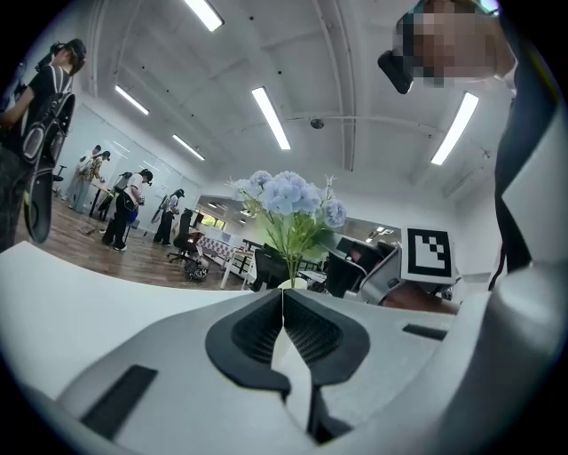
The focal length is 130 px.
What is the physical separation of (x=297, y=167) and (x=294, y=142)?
29.60 inches

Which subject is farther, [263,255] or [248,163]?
[248,163]

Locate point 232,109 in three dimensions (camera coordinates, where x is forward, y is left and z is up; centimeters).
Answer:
(259.7, 127.5, 288.2)

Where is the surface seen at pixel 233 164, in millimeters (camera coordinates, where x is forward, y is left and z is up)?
(4889, 1969, 2413)

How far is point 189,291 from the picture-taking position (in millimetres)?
415

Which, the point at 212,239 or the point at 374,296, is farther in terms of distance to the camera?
the point at 212,239

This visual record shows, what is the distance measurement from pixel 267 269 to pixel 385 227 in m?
2.76

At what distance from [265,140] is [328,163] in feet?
6.18

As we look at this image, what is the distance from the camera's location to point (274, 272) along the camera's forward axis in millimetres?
1552

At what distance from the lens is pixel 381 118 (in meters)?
1.33

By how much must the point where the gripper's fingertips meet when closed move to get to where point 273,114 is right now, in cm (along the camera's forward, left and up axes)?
(158.5, 15.4, 175.0)

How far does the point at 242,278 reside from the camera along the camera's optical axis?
3261 millimetres

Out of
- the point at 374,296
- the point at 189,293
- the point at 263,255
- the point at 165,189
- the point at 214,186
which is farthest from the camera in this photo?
the point at 214,186

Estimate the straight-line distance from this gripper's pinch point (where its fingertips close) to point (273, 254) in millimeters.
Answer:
1436

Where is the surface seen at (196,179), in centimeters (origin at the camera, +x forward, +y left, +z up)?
(474.1, 352.5, 185.1)

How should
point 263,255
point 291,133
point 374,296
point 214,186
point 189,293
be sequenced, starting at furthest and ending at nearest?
1. point 214,186
2. point 291,133
3. point 263,255
4. point 189,293
5. point 374,296

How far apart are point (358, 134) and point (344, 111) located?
59.2 cm

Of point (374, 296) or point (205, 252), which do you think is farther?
point (205, 252)

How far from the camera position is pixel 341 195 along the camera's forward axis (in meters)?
3.10

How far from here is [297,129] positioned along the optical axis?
2731mm

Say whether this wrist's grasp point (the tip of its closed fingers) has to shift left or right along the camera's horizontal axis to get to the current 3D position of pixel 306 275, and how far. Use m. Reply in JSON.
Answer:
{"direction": "right", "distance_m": 0.462}

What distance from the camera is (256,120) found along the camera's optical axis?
2.81 meters

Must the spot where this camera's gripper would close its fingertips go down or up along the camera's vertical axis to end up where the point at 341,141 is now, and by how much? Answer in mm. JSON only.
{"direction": "up", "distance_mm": 1957}

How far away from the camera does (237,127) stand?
3.12m

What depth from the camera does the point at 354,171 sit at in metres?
3.09

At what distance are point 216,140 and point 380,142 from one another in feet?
15.61

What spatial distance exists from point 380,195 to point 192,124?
19.119 feet
